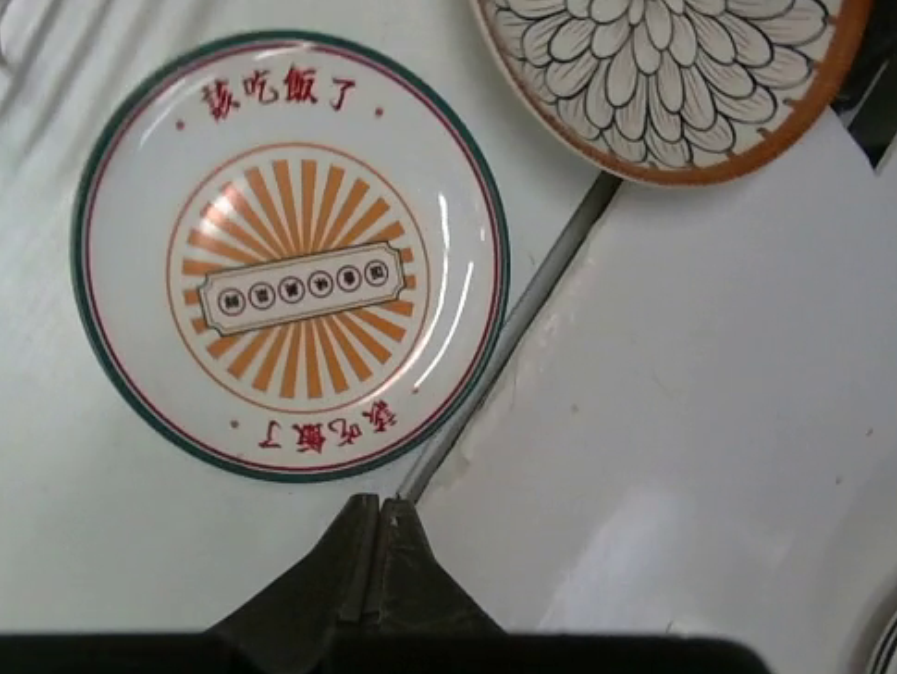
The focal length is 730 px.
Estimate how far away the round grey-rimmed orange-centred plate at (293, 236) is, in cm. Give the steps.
Actual size ≈ 18.1 cm
Opposite edges: (290, 32), (290, 478)
Apparent size = 478 - 32 = 446 px
Depth = focal length * actual size / apparent size = 730 * 18.1 / 446 = 29.6 cm
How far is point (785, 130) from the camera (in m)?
0.33
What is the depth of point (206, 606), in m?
0.32
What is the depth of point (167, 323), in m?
0.29
